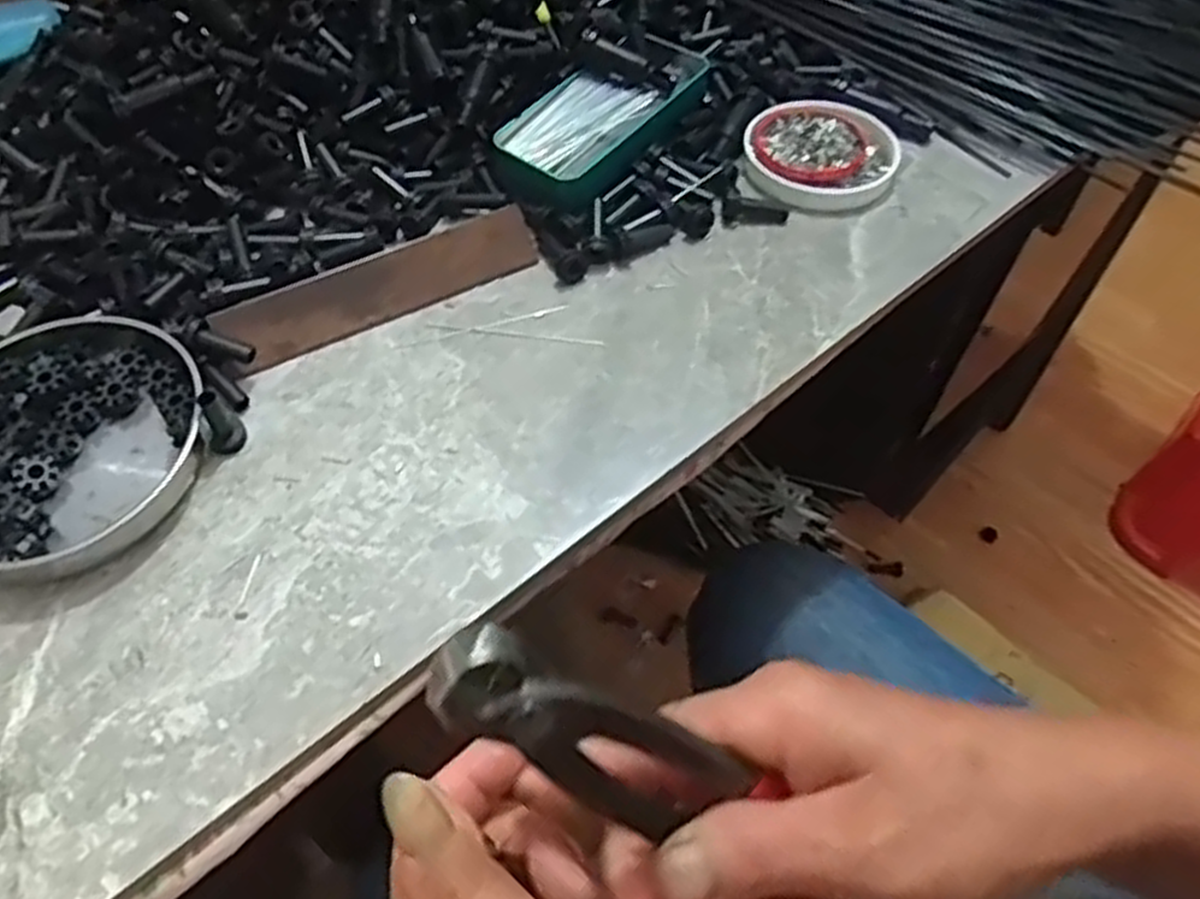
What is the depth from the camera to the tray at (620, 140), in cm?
56.9
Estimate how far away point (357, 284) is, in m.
0.489
